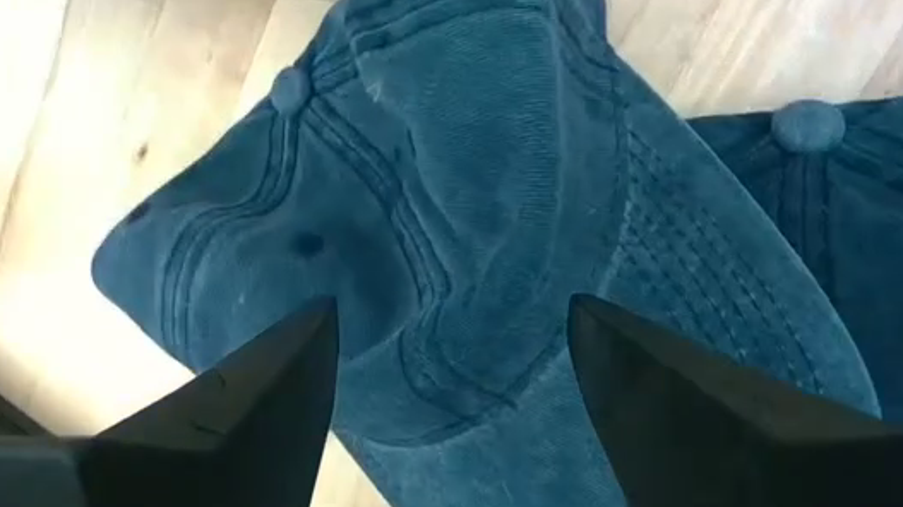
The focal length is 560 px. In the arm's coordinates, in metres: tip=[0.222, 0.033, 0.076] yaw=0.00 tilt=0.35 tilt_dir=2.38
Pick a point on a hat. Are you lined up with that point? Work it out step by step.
Hat: pixel (461, 177)
Spot straight below the gripper: (467, 278)
Gap right in the image ≈ -0.001 m
Gap up in the image ≈ 0.025 m
Image right, in the arm's axes = (cos(yaw), sin(yaw)) = (cos(0.00), sin(0.00)) = (1.000, 0.000)
Image up, in the arm's axes = (-sin(yaw), cos(yaw)) = (0.000, 1.000)
Move = gap right × image right + gap up × image up = -0.001 × (1.000, 0.000) + 0.025 × (0.000, 1.000) = (-0.001, 0.025) m
Target = tip + move = (0.222, 0.033) + (-0.001, 0.025) = (0.221, 0.058) m
Distance to move = √((-0.001)² + 0.025²) = 0.025 m
Lined up (within 0.02 m)? 0.025 ≥ 0.02, so no
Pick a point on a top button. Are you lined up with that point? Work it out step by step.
Top button: pixel (807, 124)
Spot straight below the gripper: (467, 278)
Gap right in the image ≈ 0.091 m
Gap up in the image ≈ 0.039 m
Image right, in the arm's axes = (cos(yaw), sin(yaw)) = (cos(0.00), sin(0.00)) = (1.000, 0.000)
Image up, in the arm's axes = (-sin(yaw), cos(yaw)) = (0.000, 1.000)
Move = gap right × image right + gap up × image up = 0.091 × (1.000, 0.000) + 0.039 × (0.000, 1.000) = (0.091, 0.039) m
Target = tip + move = (0.222, 0.033) + (0.091, 0.039) = (0.313, 0.072) m
Distance to move = √(0.091² + 0.039²) = 0.099 m
Lined up (within 0.02 m)? 0.099 ≥ 0.02, so no
